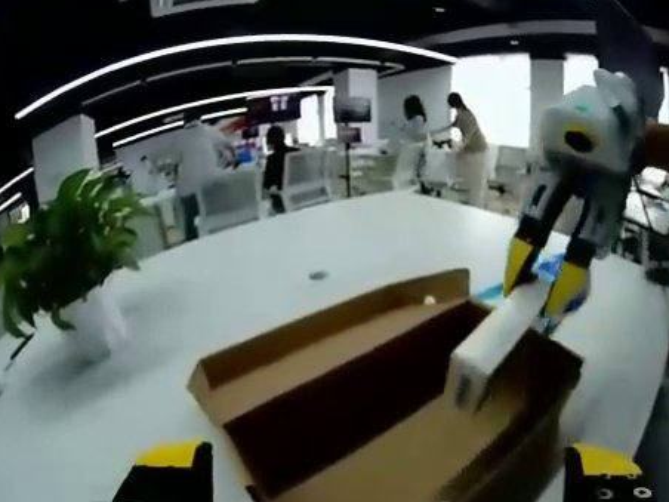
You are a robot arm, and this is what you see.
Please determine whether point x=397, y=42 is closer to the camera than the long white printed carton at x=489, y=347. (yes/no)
No
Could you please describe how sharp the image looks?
The image looks rather soft and blurry, especially in the background.
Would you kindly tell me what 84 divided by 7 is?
84 divided by 7 is 12.
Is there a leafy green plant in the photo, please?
Yes, there is.
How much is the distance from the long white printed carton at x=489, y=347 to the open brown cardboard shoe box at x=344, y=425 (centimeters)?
16.9
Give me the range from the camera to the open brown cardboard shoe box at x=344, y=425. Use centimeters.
26.7
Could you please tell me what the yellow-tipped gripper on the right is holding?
A small white box
